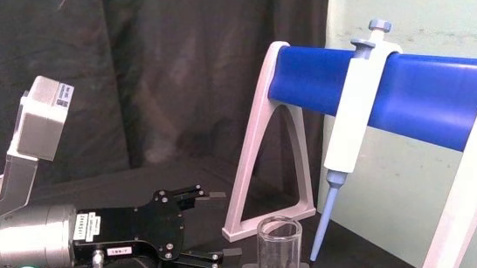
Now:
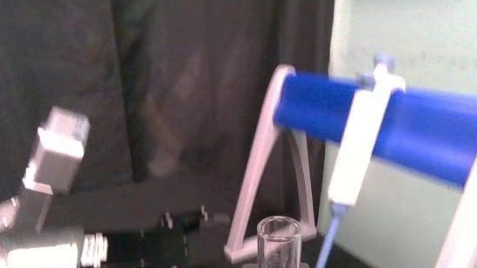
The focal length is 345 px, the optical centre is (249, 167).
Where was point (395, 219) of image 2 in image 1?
[394, 201]
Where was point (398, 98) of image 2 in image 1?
[395, 62]
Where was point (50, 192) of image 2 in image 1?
[36, 162]
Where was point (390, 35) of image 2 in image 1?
[386, 12]
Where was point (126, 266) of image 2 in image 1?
[120, 244]
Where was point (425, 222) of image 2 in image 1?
[424, 202]
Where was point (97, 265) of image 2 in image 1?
[90, 240]
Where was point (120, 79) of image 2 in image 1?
[113, 63]
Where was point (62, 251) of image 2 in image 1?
[53, 227]
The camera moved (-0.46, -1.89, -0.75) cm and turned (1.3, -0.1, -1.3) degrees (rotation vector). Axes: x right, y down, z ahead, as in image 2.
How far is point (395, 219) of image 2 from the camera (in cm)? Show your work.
Match in image 1: (394, 201)
Lens distortion: small
Corrected for the turn = (394, 201) rotated by (-1.3, 0.1, 1.3) degrees = (394, 212)
Shift in y = 212 - 219 = -7 px, too small to triangulate
Estimated depth: about 83.4 cm
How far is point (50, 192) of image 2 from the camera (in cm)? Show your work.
Match in image 1: (36, 162)
Lens distortion: small
Corrected for the turn = (36, 162) rotated by (-1.3, 0.1, 1.3) degrees = (37, 165)
Shift in y = 165 - 192 = -27 px
Pixels from centre = 165 - 167 = -2 px
Depth = (focal length * move down - pixels from centre * move ahead) / shift = (345 * (-1.89) - (-2) * (-0.75)) / (-27) = (-652.05 - 1.5) / (-27) = -653.55 / (-27) = 24.2 cm
